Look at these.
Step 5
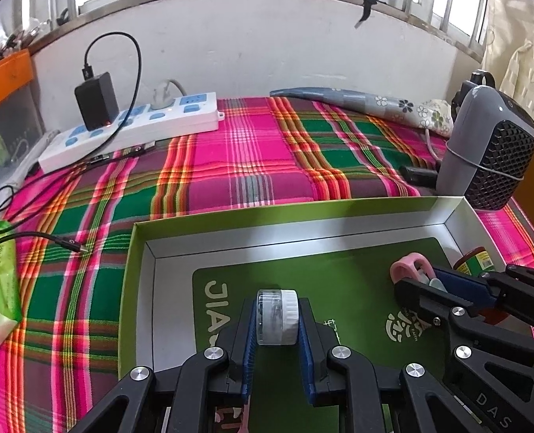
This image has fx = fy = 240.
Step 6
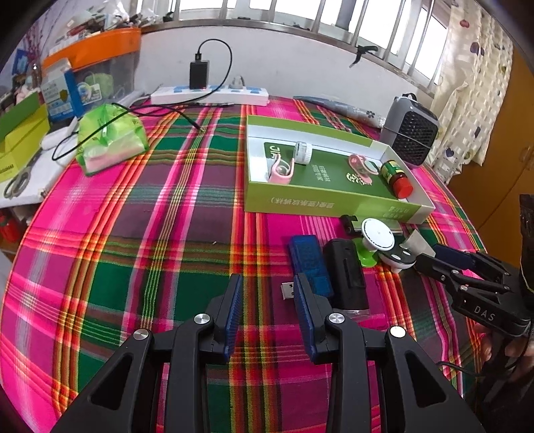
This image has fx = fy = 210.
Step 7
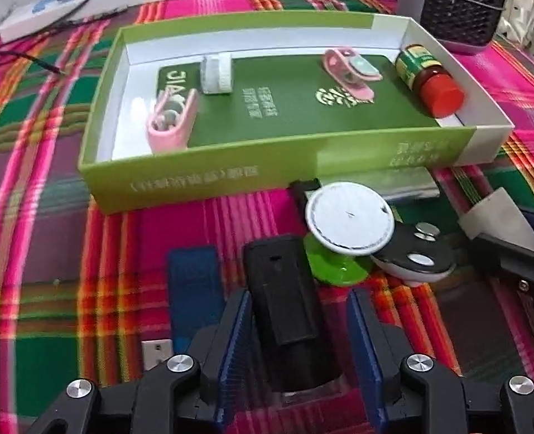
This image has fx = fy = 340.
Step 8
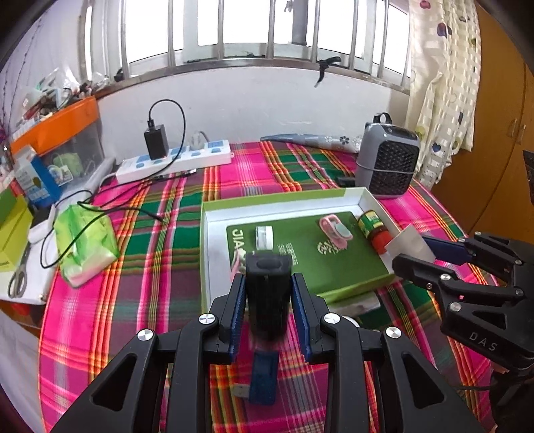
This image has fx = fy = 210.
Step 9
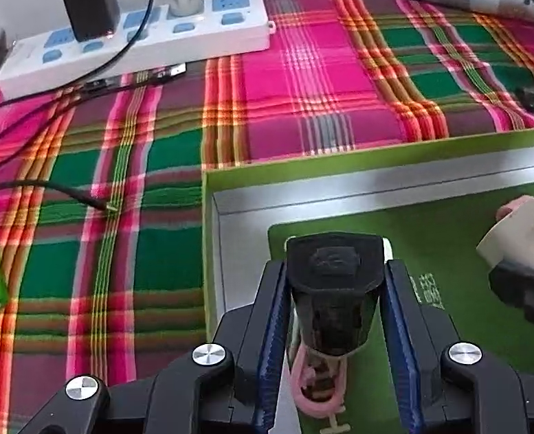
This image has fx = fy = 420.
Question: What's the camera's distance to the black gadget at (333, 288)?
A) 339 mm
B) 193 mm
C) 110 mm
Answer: C

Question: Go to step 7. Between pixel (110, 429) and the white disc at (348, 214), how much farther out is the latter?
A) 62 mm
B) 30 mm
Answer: A

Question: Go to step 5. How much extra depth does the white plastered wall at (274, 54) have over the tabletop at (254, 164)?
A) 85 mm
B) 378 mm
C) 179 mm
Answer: C

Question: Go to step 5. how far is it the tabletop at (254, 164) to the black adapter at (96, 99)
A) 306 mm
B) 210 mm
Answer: B

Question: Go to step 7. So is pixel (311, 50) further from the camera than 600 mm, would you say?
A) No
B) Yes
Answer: A

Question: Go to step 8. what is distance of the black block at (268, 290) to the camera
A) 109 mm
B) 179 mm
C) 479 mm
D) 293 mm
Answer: A

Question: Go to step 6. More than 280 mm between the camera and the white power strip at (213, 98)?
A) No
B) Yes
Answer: B

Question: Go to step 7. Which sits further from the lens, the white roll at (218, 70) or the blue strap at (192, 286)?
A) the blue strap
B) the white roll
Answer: B

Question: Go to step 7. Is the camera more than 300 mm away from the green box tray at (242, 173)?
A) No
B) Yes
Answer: A

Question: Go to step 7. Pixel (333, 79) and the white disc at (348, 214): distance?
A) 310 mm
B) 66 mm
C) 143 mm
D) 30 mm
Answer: C

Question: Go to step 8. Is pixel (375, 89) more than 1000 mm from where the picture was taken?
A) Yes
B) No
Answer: B

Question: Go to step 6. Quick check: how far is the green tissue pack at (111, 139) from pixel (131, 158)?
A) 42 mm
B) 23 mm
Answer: A

